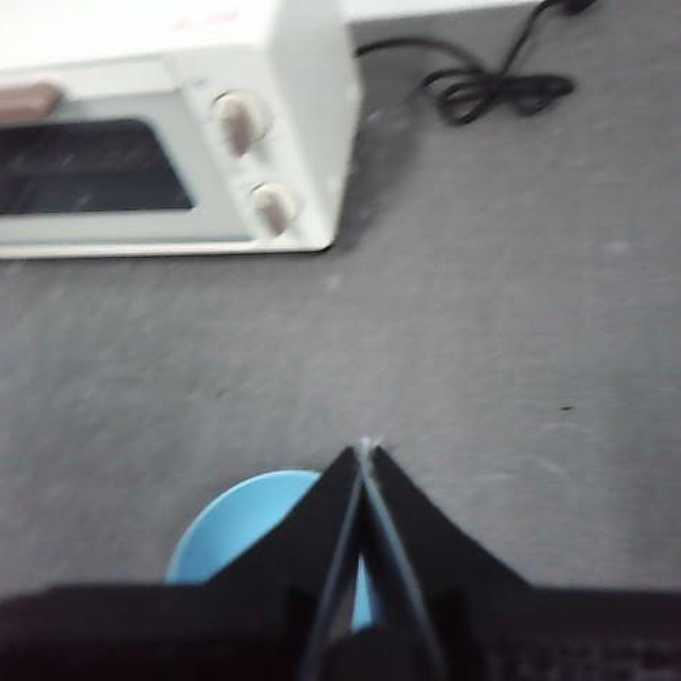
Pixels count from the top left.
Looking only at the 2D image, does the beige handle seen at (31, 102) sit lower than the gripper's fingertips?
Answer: no
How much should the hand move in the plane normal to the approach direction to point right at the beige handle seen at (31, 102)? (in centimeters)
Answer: left by 21.2 cm, up by 6.4 cm
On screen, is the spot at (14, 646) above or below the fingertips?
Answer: below
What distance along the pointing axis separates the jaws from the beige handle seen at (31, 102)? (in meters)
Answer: ~0.321 m
